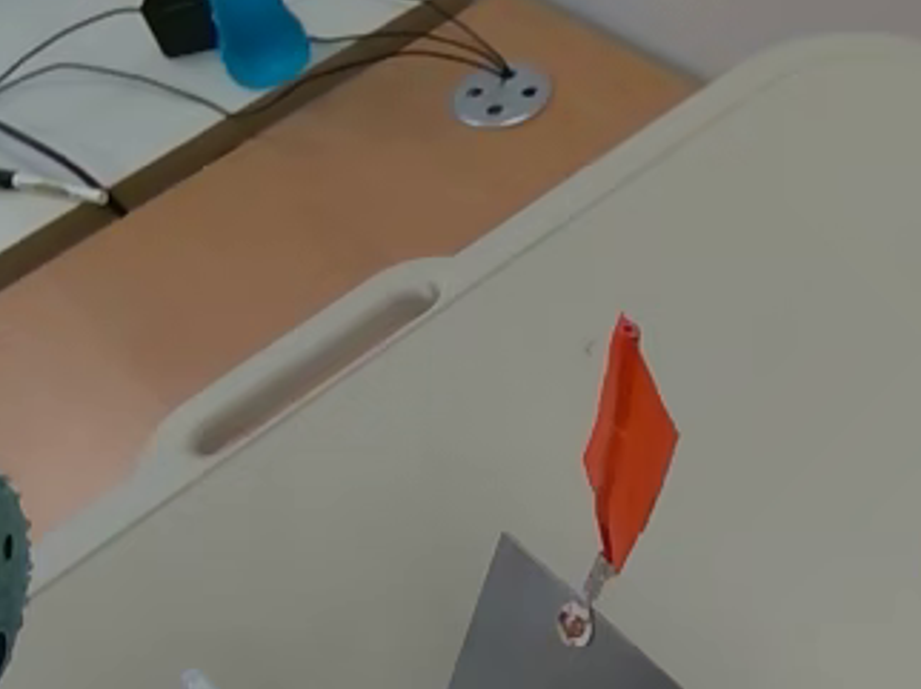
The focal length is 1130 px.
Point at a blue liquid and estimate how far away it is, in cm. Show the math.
Position in the image: (261, 35)
Edges: (219, 41), (288, 6)
Span in the image = √((288 − 219)² + (41 − 6)²) = 77 px
Real span ≈ 6.0 cm
Depth = focal length × real span ÷ span in the image = 1130 × 6.0 ÷ 77 = 88.1 cm
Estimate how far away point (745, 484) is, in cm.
33.8
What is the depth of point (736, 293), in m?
0.384
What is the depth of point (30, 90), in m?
0.916
